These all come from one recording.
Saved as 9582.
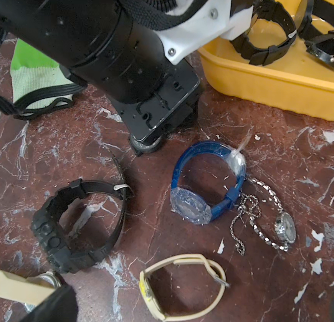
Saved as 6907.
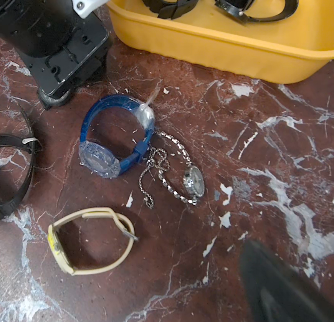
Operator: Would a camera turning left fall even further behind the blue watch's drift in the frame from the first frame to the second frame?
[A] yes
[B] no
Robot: [B]
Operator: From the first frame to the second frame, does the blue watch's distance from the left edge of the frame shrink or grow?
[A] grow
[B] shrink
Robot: [B]
